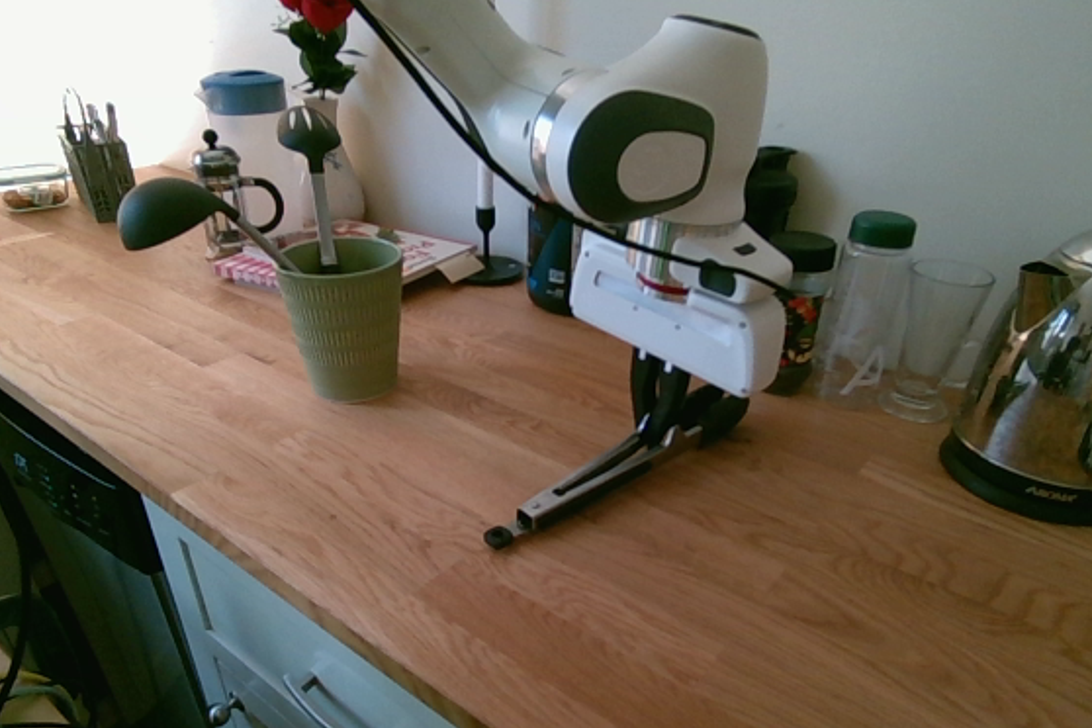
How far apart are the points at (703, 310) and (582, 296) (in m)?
0.13
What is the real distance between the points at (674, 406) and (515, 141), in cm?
26.9
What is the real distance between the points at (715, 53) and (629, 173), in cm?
10.1
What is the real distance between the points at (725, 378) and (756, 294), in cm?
7.6
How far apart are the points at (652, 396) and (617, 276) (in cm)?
10.8
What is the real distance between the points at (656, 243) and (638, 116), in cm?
11.9
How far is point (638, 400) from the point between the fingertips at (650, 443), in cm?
4.8
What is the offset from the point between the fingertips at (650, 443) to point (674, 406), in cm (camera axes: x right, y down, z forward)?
1.5, -3.3, -3.4
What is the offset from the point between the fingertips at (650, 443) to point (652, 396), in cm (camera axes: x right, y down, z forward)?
-0.4, -4.2, -3.7
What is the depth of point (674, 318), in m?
0.63
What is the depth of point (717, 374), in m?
0.61
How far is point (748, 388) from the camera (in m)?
0.60
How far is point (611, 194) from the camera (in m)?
0.50
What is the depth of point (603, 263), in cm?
66.3
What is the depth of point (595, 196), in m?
0.50
